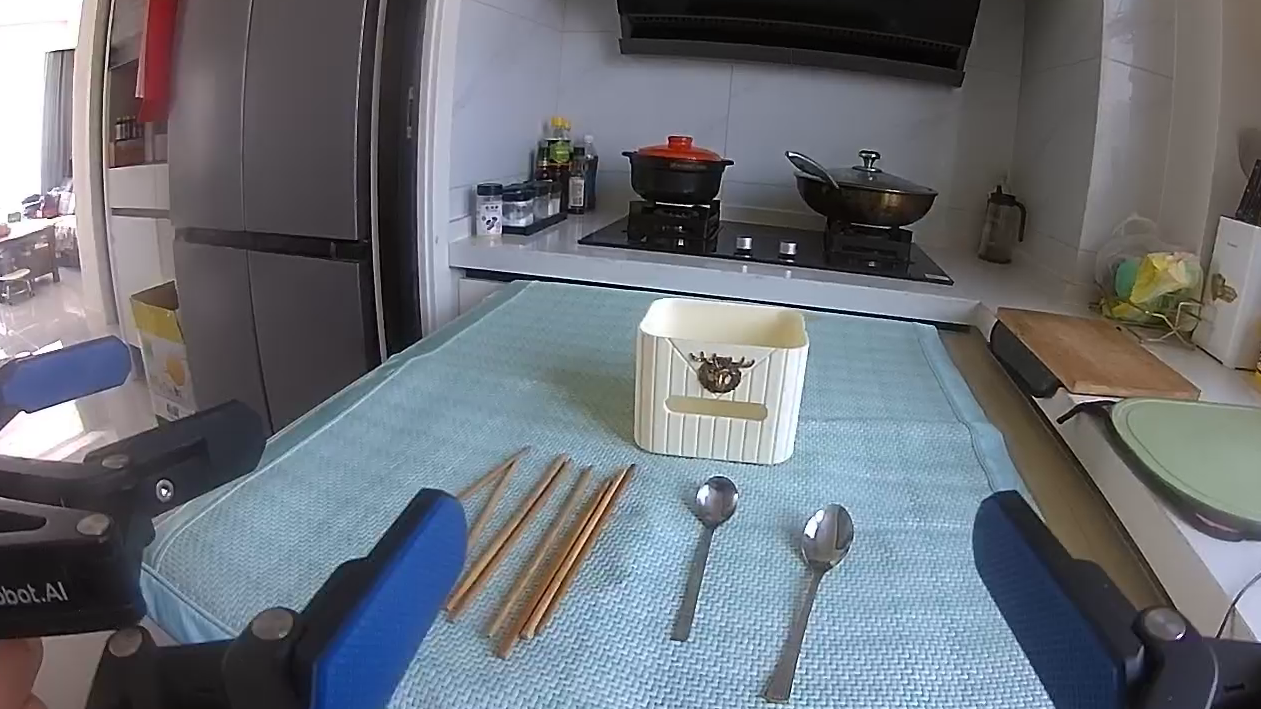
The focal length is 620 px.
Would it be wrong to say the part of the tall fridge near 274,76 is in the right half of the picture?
yes

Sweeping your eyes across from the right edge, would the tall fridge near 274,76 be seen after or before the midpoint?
after

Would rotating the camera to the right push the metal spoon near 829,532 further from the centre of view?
no

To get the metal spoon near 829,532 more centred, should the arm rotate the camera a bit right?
yes

